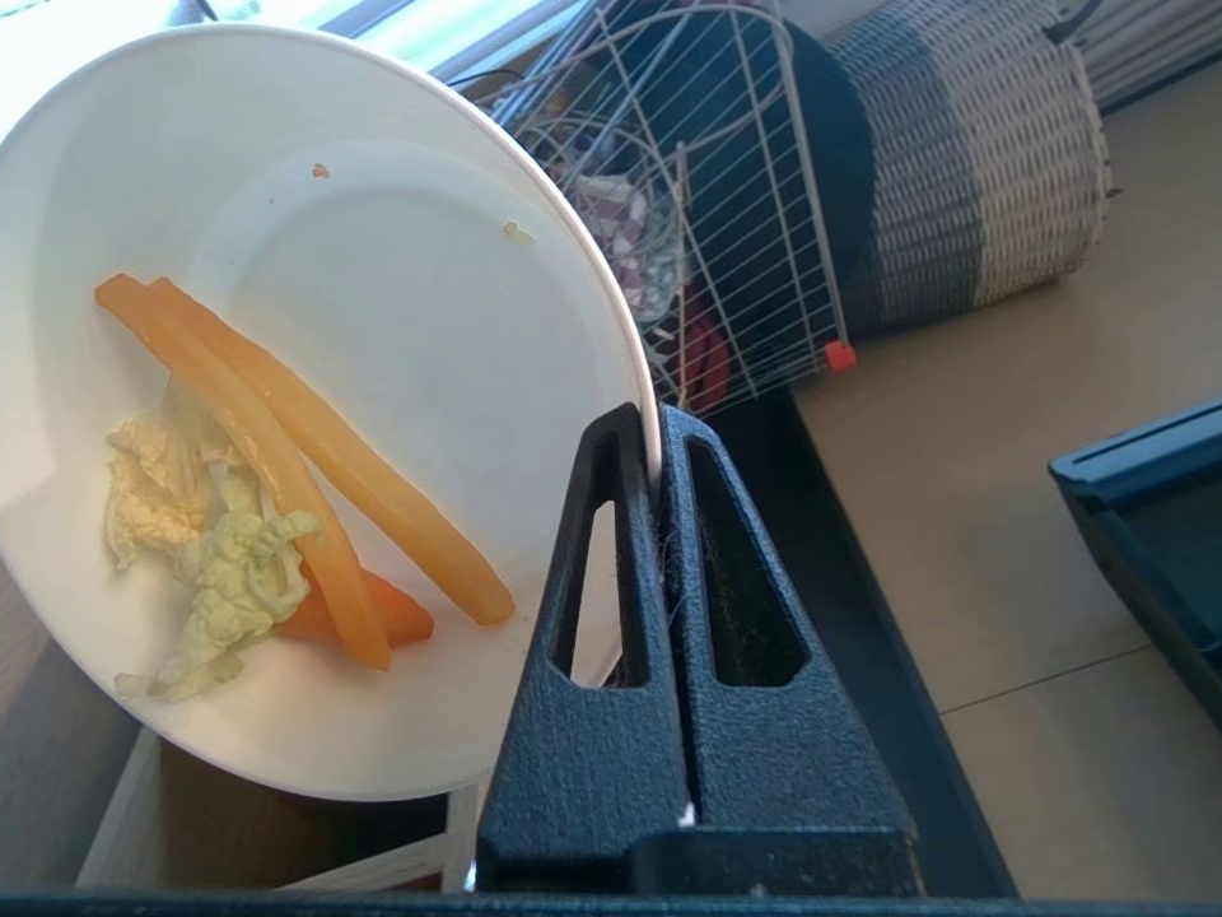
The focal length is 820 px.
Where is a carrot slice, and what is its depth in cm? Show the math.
Location: (125, 297)
Edge pixels: (125, 275), (388, 641)
Size in the image = sqrt((388 - 125)**2 + (641 - 275)**2) = 451 px
Physical size ~ 8.5 cm
Distance from the camera = focal length * physical size / size in the image = 820 * 8.5 / 451 = 15.5 cm
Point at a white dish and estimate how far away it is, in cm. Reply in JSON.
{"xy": [447, 320], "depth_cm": 15.5}
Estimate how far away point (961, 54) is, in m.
0.89
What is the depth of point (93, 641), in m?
0.15
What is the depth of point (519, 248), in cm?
14.3
